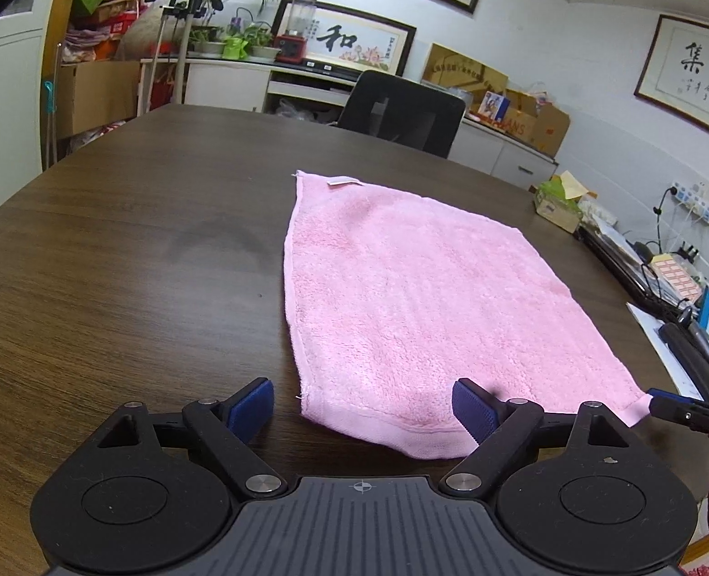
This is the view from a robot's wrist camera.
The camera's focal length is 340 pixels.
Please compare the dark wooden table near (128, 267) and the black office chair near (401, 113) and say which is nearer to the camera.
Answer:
the dark wooden table
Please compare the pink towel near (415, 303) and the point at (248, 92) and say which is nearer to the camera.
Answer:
the pink towel near (415, 303)
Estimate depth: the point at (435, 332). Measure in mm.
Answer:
about 217 millimeters
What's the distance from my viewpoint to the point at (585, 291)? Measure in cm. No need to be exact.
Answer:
about 38 centimeters
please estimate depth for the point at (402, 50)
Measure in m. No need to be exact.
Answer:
about 1.72 meters
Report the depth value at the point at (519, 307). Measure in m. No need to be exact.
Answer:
about 0.28 meters
